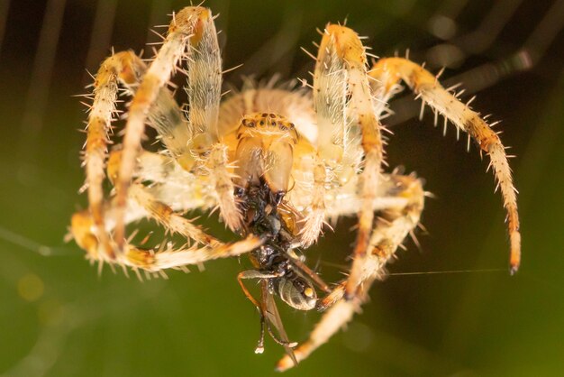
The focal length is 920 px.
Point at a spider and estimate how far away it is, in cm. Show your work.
Position in the image: (265, 169)
Endpoints: (85, 154), (513, 190)
Span in the image = sqrt((513 - 85)**2 + (190 - 154)**2) = 430 px
Physical span ~ 1.8 cm
Depth = focal length * physical span / span in the image = 920 * 1.8 / 430 = 3.9 cm
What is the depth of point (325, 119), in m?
0.040
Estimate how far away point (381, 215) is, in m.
0.043
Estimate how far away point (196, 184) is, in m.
0.042
